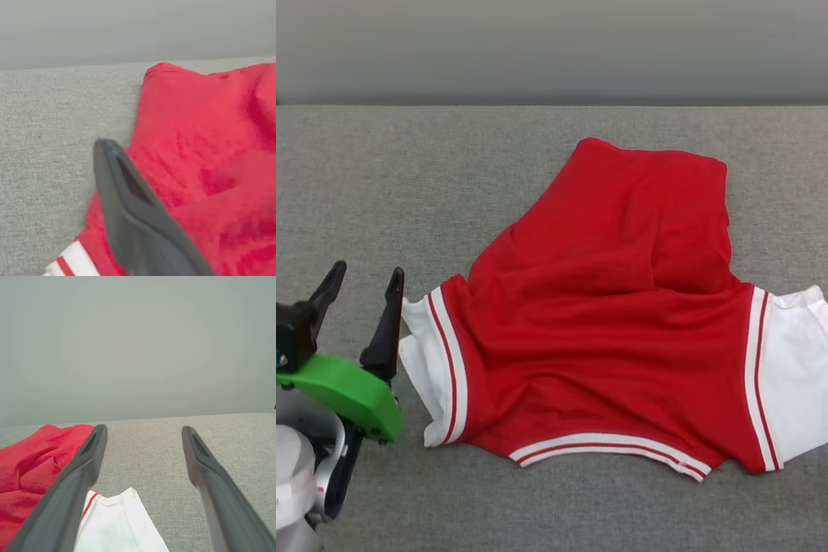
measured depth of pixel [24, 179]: 26 cm.
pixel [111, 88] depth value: 38 cm.
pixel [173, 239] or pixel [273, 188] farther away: Pixel [273, 188].
